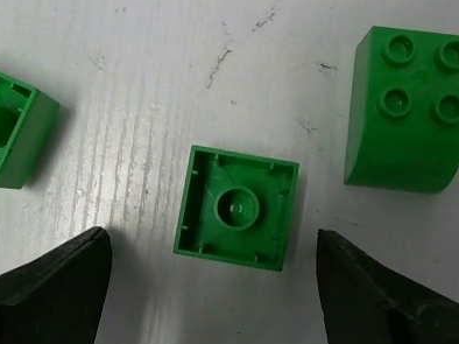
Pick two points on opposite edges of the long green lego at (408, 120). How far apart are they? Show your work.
Real span ~ 4.9 cm
Edge pixels: (402, 189), (417, 31)
Span in pixels = sqrt((417 - 402)**2 + (189 - 31)**2) = 159 px
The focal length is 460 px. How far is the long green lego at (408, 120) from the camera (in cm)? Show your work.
Depth = focal length * real span / span in pixels = 460 * 4.9 / 159 = 14.2 cm
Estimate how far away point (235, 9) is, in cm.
15.8
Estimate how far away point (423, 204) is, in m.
0.154
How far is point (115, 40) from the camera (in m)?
0.158
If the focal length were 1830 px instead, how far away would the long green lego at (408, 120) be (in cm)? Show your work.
Depth = focal length * real span / span in pixels = 1830 * 4.9 / 159 = 56.4 cm
